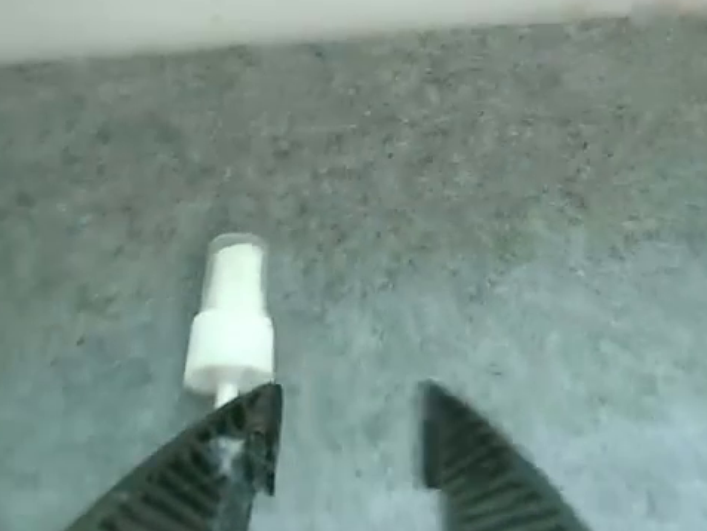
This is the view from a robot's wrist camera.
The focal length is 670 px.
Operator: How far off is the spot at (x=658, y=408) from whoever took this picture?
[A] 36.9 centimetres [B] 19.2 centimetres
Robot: B
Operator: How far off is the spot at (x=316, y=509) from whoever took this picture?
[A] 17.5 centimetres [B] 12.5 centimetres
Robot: A
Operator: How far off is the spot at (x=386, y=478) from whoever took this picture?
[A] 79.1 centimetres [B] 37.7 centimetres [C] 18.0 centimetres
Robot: C
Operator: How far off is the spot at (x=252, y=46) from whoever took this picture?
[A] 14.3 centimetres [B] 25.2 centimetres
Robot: B
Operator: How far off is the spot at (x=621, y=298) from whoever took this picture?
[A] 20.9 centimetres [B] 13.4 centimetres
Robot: A
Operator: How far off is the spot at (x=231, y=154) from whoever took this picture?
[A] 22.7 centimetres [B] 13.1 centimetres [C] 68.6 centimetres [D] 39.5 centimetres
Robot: A
